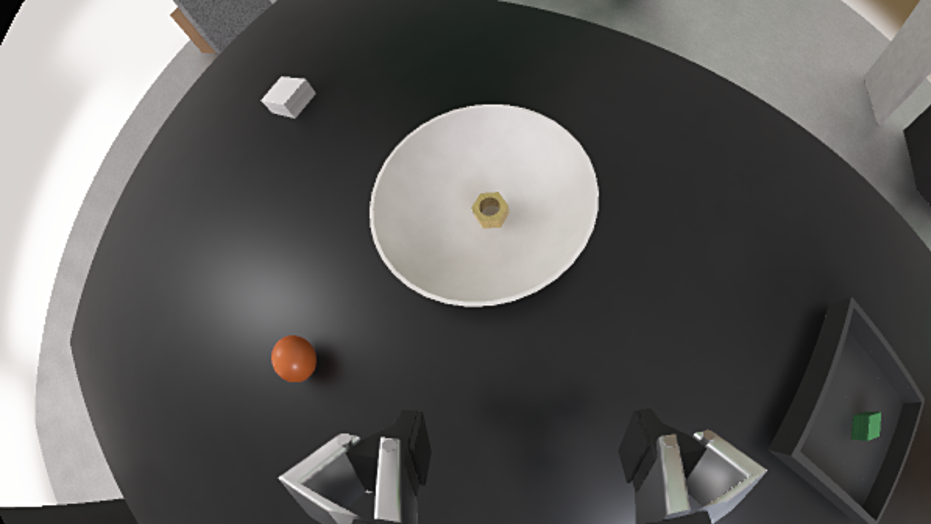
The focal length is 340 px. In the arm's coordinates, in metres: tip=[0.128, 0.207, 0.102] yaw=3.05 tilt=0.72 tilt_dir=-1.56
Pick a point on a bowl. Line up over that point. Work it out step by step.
Bowl: pixel (445, 191)
Spot straight below the gripper: (530, 403)
Error right in the picture ≈ -0.073 m
Error up in the picture ≈ 0.174 m
Picture right, in the arm's axes = (cos(yaw), sin(yaw)) = (cos(3.05), sin(3.05)) = (-0.996, 0.091)
Picture up, in the arm's axes = (-sin(yaw), cos(yaw)) = (-0.091, -0.996)
Move = error right * picture right + error up * picture up = -0.073 * (-0.996, 0.091) + 0.174 * (-0.091, -0.996) = (0.057, -0.180) m
Goal = tip + move = (0.128, 0.207) + (0.057, -0.180) = (0.185, 0.027) m
Distance to move = sqrt(0.057^2 + (-0.180)^2) = 0.189 m
Already lined up (within 0.02 m)? 0.189 >= 0.02, so no
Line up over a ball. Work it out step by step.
Ball: pixel (293, 359)
Spot straight below the gripper: (530, 403)
Error right in the picture ≈ -0.182 m
Error up in the picture ≈ 0.021 m
Picture right, in the arm's axes = (cos(yaw), sin(yaw)) = (cos(3.05), sin(3.05)) = (-0.996, 0.091)
Picture up, in the arm's axes = (-sin(yaw), cos(yaw)) = (-0.091, -0.996)
Move = error right * picture right + error up * picture up = -0.182 * (-0.996, 0.091) + 0.021 * (-0.091, -0.996) = (0.179, -0.037) m
Goal = tip + move = (0.128, 0.207) + (0.179, -0.037) = (0.307, 0.170) m
Distance to move = sqrt(0.179^2 + (-0.037)^2) = 0.183 m
Already lined up (within 0.02 m)? 0.183 >= 0.02, so no
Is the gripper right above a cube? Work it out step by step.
Cube: pixel (858, 424)
Spot straight below the gripper: (530, 403)
Error right in the picture ≈ 0.335 m
Error up in the picture ≈ -0.060 m
Picture right, in the arm's axes = (cos(yaw), sin(yaw)) = (cos(3.05), sin(3.05)) = (-0.996, 0.091)
Picture up, in the arm's axes = (-sin(yaw), cos(yaw)) = (-0.091, -0.996)
Move = error right * picture right + error up * picture up = 0.335 * (-0.996, 0.091) + (-0.060) * (-0.091, -0.996) = (-0.328, 0.090) m
Goal = tip + move = (0.128, 0.207) + (-0.328, 0.090) = (-0.200, 0.297) m
Distance to move = sqrt((-0.328)^2 + 0.090^2) = 0.340 m
Lined up (within 0.02 m)? 0.340 >= 0.02, so no
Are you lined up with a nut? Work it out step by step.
Nut: pixel (490, 201)
Spot straight below the gripper: (530, 403)
Error right in the picture ≈ -0.033 m
Error up in the picture ≈ 0.159 m
Picture right, in the arm's axes = (cos(yaw), sin(yaw)) = (cos(3.05), sin(3.05)) = (-0.996, 0.091)
Picture up, in the arm's axes = (-sin(yaw), cos(yaw)) = (-0.091, -0.996)
Move = error right * picture right + error up * picture up = -0.033 * (-0.996, 0.091) + 0.159 * (-0.091, -0.996) = (0.018, -0.161) m
Goal = tip + move = (0.128, 0.207) + (0.018, -0.161) = (0.146, 0.046) m
Distance to move = sqrt(0.018^2 + (-0.161)^2) = 0.162 m
Lined up (within 0.02 m)? 0.162 >= 0.02, so no
